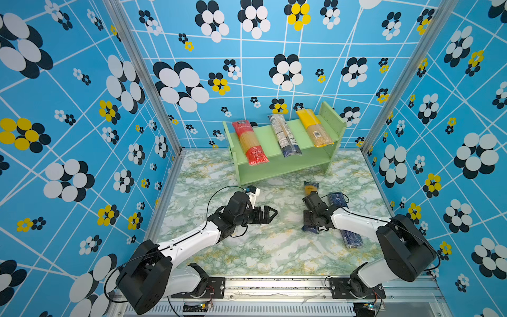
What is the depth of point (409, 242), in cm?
47.8
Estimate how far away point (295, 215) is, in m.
0.953
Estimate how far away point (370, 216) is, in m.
0.546
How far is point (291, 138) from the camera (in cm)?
84.6
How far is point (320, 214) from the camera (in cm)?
68.8
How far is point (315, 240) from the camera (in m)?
0.868
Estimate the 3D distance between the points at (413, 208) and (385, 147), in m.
0.351
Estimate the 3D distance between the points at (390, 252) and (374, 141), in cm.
88.0
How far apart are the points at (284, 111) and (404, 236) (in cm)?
77.3
